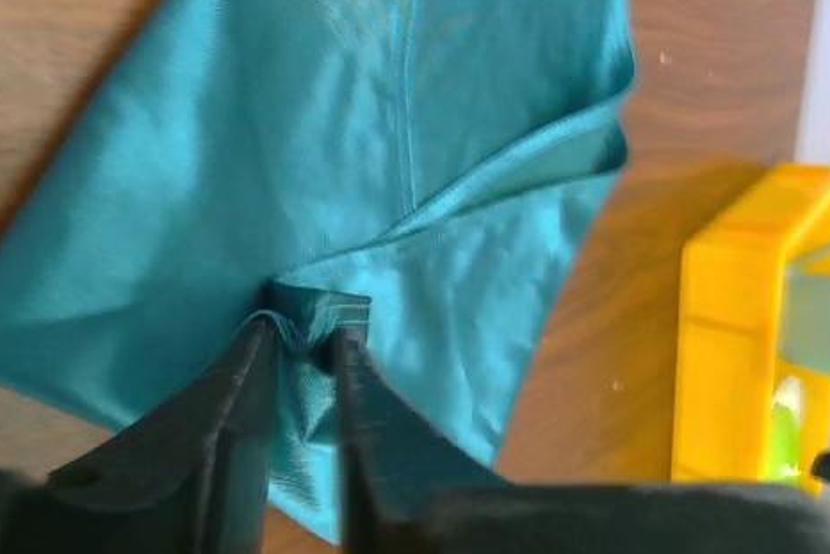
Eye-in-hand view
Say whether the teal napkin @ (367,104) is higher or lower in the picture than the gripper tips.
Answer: higher
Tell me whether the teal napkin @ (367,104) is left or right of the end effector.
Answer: right
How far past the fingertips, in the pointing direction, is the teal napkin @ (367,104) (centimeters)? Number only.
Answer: 10.0
